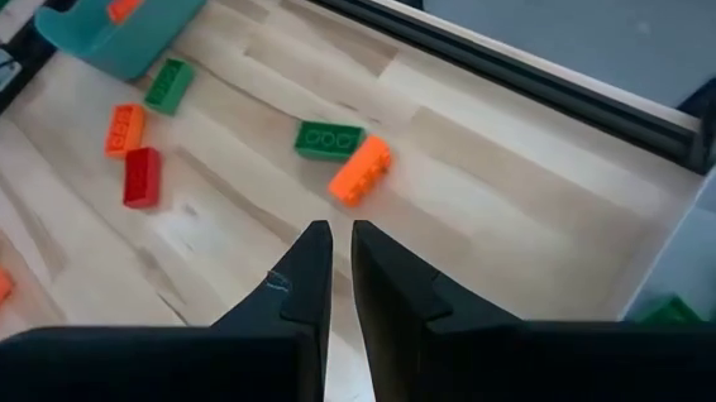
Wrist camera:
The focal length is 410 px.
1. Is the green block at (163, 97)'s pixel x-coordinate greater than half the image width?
No
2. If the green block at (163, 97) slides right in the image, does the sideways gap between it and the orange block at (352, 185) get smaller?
Yes
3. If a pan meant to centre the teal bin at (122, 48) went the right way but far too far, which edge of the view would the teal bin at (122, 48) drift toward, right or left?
Right
